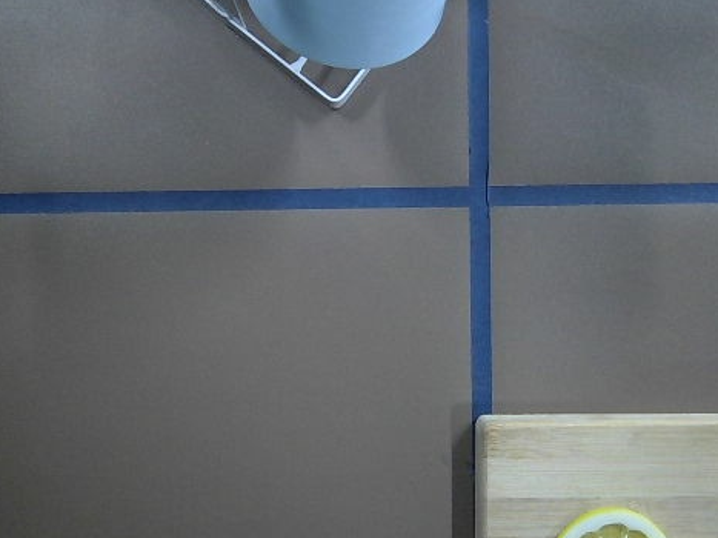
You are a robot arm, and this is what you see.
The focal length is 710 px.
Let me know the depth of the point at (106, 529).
34.4 cm
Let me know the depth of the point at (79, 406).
34.4 cm
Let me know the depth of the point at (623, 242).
35.4 cm
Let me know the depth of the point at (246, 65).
34.8 cm
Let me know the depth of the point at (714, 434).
33.9 cm
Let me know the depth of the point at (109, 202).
34.6 cm
